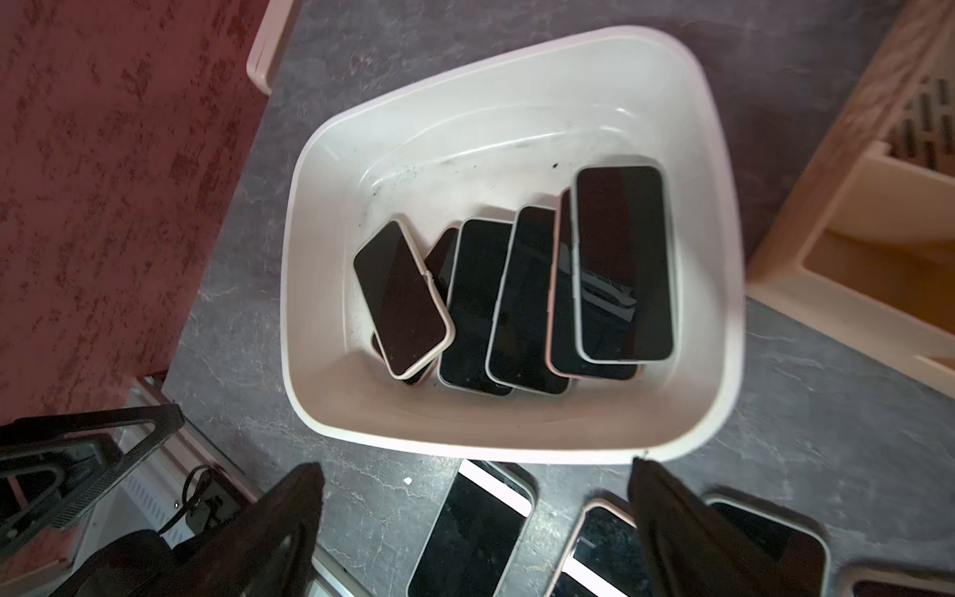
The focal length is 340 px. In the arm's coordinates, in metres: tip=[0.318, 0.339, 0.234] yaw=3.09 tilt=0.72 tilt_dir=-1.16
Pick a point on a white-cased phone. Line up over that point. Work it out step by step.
White-cased phone: pixel (401, 299)
Where the gripper would land: (561, 403)
Error right in the image ≈ -0.150 m
Error up in the image ≈ 0.086 m
Image right, in the arm's axes = (cos(yaw), sin(yaw)) = (cos(3.09), sin(3.09)) = (-0.999, 0.052)
Image up, in the arm's axes = (-sin(yaw), cos(yaw)) = (-0.052, -0.999)
Move = error right * image right + error up * image up = -0.150 * (-0.999, 0.052) + 0.086 * (-0.052, -0.999) = (0.145, -0.094) m
Goal = tip + move = (0.318, 0.339) + (0.145, -0.094) = (0.463, 0.245) m
Distance to move = sqrt(0.145^2 + (-0.094)^2) = 0.173 m
Lined up to begin with (within 0.02 m)? 0.173 >= 0.02, so no
